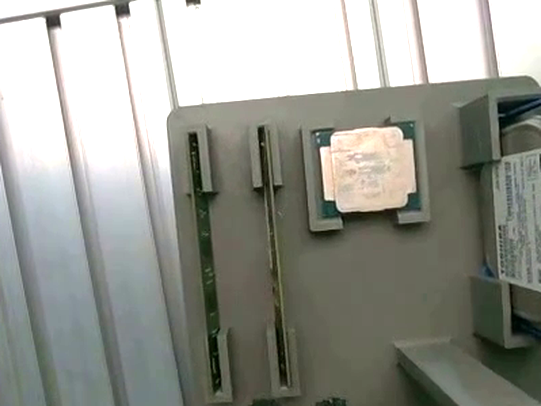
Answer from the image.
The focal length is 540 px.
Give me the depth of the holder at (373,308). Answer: 30 centimeters.
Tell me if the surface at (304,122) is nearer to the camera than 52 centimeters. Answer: Yes.
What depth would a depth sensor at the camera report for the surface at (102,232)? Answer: 30 centimeters.
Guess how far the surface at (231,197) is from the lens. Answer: 30 centimeters.
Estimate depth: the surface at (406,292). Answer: 30 centimeters.
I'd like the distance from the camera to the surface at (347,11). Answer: 31 centimeters.
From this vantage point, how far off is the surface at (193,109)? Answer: 30 centimeters.
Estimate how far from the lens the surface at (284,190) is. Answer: 30 centimeters.
